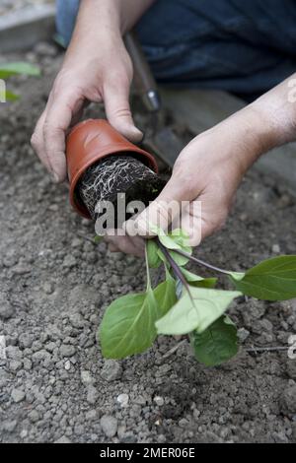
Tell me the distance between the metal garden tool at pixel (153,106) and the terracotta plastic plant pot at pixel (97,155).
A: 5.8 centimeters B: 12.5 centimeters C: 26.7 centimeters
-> C
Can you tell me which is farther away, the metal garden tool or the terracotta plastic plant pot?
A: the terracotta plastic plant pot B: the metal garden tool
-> B
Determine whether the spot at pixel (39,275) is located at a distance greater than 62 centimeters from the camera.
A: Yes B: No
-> A
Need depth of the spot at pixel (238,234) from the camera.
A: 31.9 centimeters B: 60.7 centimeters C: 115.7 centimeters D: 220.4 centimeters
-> C
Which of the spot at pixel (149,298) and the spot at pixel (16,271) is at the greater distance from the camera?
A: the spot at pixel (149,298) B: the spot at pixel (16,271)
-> B
